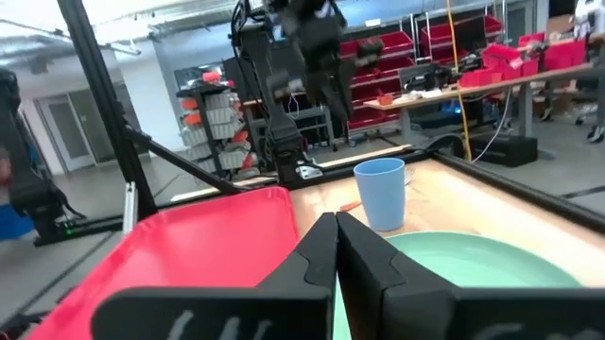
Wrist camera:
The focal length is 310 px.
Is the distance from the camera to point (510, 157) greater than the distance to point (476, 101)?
No
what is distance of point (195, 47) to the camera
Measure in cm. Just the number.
464
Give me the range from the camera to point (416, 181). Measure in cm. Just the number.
64
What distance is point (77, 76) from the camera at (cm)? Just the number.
444
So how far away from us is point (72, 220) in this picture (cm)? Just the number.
76
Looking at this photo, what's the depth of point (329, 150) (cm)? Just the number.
390
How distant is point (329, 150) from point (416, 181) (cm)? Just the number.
328
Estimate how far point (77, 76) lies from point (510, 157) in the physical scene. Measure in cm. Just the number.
553
